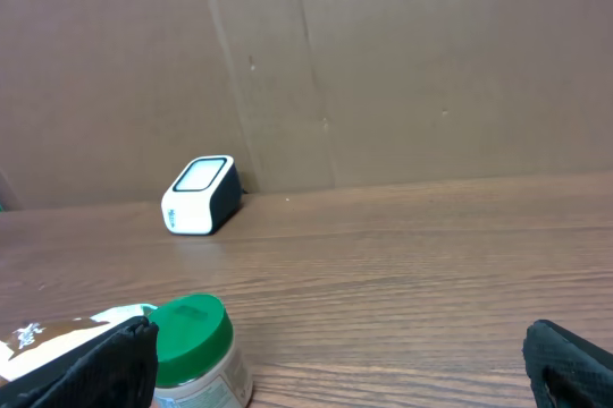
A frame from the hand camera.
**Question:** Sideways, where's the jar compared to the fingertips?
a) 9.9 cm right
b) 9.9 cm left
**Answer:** b

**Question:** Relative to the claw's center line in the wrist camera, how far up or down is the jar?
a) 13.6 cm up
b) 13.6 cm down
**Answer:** b

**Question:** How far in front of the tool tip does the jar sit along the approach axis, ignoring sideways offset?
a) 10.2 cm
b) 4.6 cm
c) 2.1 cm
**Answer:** a

